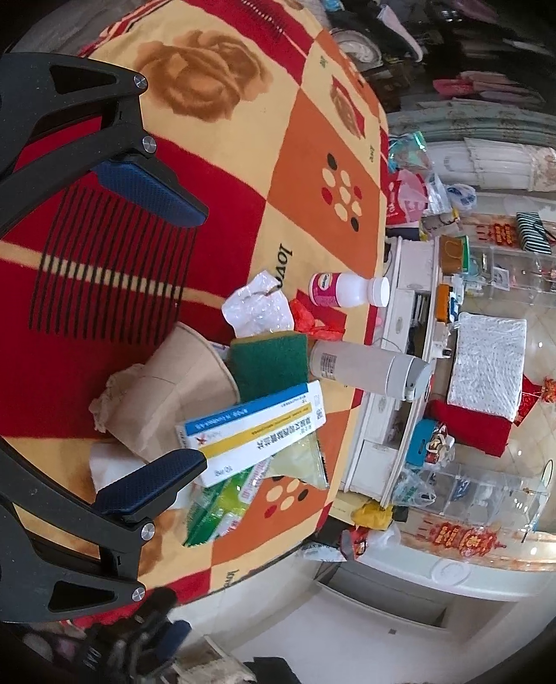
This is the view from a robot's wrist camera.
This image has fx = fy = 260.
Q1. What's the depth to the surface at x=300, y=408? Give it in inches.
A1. Approx. 8 in

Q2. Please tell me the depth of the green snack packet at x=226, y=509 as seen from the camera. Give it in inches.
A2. Approx. 7 in

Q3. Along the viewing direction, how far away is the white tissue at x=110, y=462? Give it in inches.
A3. Approx. 6 in

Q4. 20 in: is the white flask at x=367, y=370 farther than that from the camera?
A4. No

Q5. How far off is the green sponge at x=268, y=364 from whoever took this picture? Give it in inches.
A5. Approx. 9 in

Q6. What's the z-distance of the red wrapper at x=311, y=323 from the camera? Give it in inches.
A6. Approx. 12 in

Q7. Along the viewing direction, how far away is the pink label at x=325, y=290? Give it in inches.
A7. Approx. 14 in

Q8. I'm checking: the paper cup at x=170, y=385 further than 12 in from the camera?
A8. No

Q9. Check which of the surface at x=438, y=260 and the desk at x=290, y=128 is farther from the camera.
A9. The surface at x=438, y=260

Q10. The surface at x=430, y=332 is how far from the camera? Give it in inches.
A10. Approx. 59 in

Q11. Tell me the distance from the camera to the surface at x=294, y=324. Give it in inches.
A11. Approx. 11 in

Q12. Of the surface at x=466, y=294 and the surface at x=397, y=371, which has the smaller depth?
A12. The surface at x=397, y=371

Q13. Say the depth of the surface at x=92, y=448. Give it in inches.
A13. Approx. 6 in

